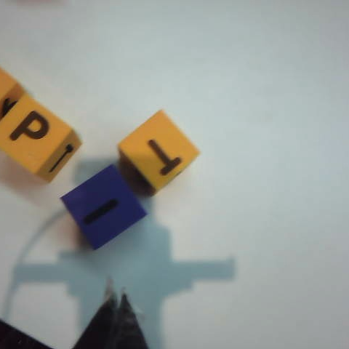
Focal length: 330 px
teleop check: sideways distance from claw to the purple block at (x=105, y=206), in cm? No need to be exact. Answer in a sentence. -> To be in line with the purple block at (x=105, y=206), the fingertips should slide 3 centimetres to the left.
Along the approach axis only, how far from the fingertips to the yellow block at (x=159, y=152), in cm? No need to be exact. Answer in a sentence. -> Depth-wise, along the approach, the yellow block at (x=159, y=152) lies in front of the fingers by 18 centimetres.
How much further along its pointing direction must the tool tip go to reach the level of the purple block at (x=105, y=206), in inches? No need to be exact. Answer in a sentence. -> Along the tool axis, the purple block at (x=105, y=206) sits beyond the tool tip by 6 inches.
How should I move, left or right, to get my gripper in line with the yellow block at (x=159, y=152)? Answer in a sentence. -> Horizontally, the yellow block at (x=159, y=152) is offset from the gripper to the right.
